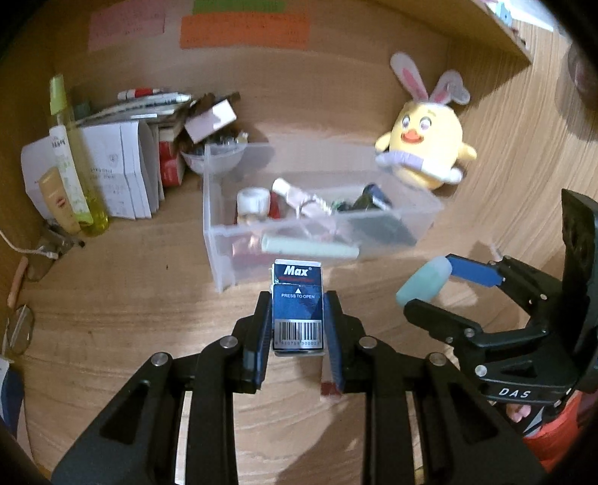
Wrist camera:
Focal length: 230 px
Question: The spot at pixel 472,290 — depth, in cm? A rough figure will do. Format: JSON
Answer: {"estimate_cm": 25}

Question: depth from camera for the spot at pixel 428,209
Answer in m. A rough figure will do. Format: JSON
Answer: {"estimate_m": 0.23}

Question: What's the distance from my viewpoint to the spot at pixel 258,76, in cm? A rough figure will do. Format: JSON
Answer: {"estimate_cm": 31}

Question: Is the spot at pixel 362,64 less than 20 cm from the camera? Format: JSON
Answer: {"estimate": false}

